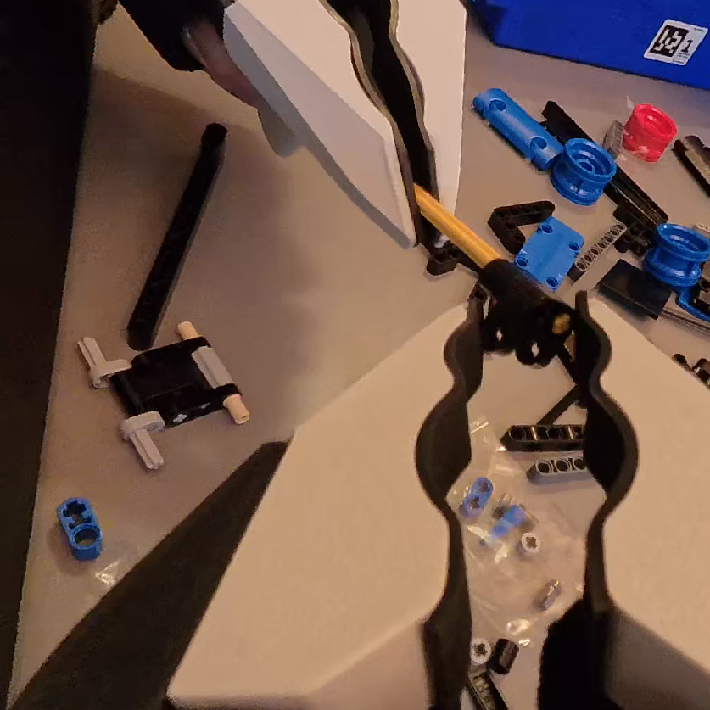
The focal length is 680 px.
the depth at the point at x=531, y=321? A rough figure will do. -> 12 cm
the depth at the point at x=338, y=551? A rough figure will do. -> 8 cm
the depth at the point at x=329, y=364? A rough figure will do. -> 26 cm
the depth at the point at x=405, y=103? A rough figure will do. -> 17 cm
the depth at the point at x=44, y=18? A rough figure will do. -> 30 cm
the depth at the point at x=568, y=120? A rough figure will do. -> 39 cm
